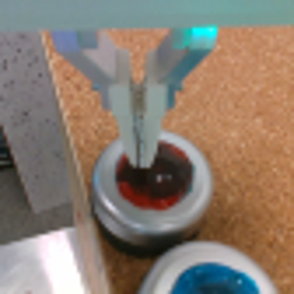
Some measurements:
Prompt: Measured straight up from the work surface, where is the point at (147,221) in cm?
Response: roughly 3.5 centimetres

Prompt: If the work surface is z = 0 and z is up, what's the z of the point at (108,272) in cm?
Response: roughly 0.0 centimetres

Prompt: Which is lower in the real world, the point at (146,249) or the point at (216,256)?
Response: the point at (146,249)

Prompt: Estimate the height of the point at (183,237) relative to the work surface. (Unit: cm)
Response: roughly 2.3 centimetres

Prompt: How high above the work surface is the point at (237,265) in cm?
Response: roughly 3.7 centimetres

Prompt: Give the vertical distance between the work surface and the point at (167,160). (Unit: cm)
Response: roughly 4.7 centimetres

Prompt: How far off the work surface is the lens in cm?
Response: roughly 20.4 centimetres

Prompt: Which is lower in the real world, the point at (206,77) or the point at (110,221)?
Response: the point at (206,77)

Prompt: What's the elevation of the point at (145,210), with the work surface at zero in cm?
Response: roughly 3.7 centimetres

